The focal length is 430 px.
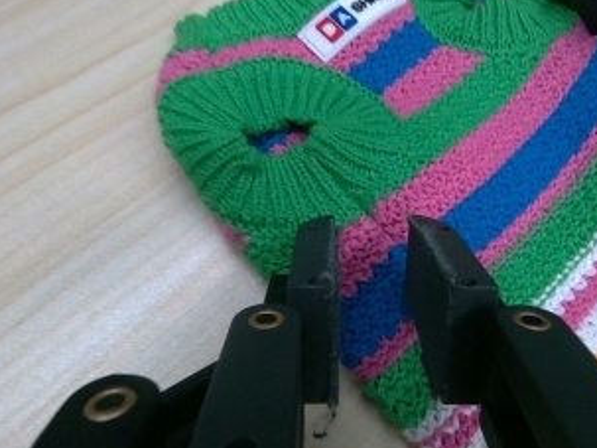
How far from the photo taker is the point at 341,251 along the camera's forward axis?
96mm

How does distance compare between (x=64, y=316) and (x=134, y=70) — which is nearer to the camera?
(x=64, y=316)

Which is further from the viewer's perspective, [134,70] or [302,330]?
[134,70]

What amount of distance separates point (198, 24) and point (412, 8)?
0.072m

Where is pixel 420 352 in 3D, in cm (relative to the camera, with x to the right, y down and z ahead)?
(2.6, 2.7, 8.9)

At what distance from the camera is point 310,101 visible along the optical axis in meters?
0.118

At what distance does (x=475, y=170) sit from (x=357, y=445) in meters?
0.075

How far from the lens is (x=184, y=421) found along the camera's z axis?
6.5 centimetres

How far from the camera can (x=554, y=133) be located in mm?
117

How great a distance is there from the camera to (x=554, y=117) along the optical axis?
12.0 centimetres

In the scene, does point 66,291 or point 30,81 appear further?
point 30,81

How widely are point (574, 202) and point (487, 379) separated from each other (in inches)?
2.45

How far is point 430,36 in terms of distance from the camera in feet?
0.449

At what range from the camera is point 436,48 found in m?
0.135

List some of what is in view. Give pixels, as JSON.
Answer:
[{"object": "green ribbed armhole cuff", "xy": [282, 145]}]

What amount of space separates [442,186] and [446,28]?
0.067 metres

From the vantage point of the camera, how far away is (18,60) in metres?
0.147

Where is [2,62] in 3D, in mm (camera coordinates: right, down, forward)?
(-95, -52, 147)
